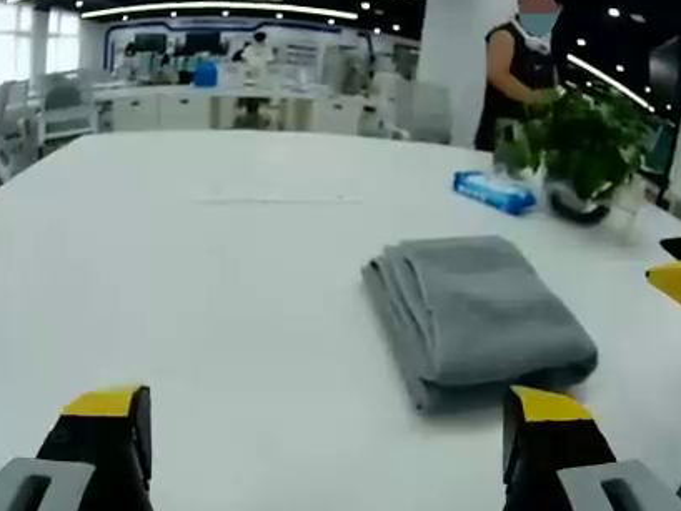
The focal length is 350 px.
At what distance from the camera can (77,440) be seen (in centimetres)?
6.5

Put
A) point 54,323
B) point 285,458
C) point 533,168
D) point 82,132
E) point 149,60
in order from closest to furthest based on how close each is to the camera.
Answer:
point 285,458 < point 54,323 < point 533,168 < point 82,132 < point 149,60

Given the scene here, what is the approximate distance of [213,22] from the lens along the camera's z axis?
4.73m

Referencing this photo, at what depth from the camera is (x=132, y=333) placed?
243 millimetres

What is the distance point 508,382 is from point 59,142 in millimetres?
2714

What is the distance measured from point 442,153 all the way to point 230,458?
1.10 m

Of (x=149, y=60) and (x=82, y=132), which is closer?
(x=82, y=132)

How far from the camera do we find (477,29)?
9.078 ft

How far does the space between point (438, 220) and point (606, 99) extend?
0.53 meters

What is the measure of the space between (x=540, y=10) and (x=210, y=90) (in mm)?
2381

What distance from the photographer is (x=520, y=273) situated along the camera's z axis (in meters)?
0.31

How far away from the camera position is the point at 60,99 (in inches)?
66.61

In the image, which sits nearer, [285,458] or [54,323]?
[285,458]

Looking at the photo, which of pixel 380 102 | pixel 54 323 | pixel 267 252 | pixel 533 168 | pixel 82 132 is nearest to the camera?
pixel 54 323

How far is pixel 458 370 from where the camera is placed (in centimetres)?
21.8

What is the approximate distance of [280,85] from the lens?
3008 mm

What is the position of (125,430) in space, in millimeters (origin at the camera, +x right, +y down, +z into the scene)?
(-58, 48, 74)

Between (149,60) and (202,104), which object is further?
(149,60)

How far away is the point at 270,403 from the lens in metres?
0.21

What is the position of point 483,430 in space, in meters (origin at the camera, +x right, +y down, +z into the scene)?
(0.100, 0.121, 0.210)

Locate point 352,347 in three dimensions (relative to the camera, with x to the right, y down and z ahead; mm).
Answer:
(10, 72, 274)

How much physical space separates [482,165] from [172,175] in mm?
888

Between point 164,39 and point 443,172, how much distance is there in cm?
533.0
